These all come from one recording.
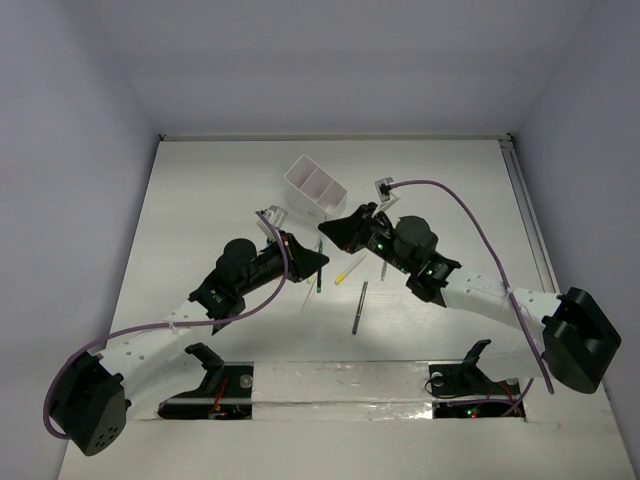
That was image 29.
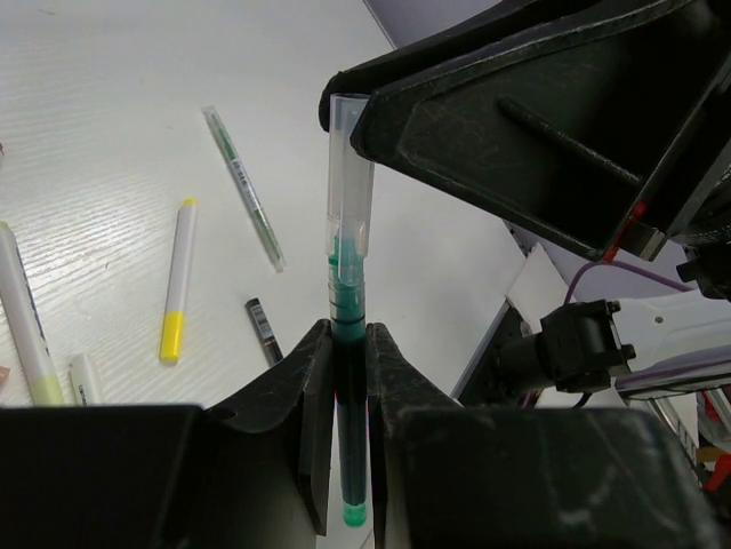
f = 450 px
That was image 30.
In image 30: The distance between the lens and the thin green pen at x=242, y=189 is 37.5cm.
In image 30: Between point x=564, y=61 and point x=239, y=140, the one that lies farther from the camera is point x=239, y=140.
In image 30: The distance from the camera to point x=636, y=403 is 78.2cm.
